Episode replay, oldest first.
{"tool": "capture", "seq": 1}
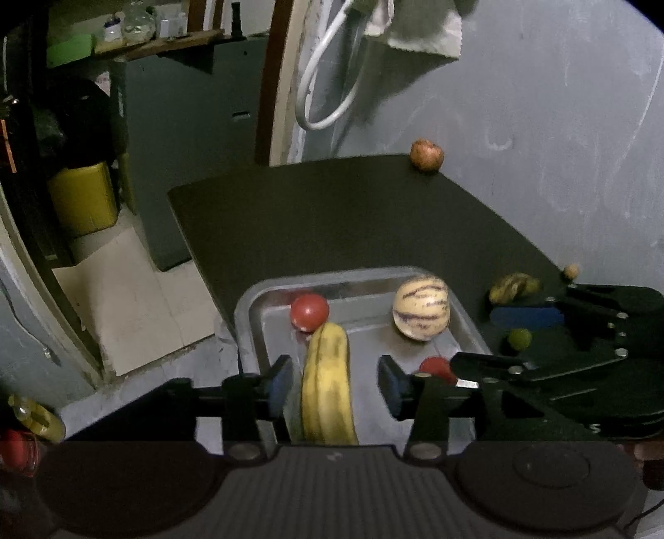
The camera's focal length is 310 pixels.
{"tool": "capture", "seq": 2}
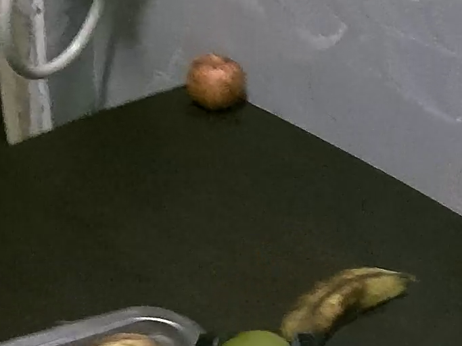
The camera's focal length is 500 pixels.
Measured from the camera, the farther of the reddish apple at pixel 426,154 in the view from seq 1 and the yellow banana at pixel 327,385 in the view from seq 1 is the reddish apple.
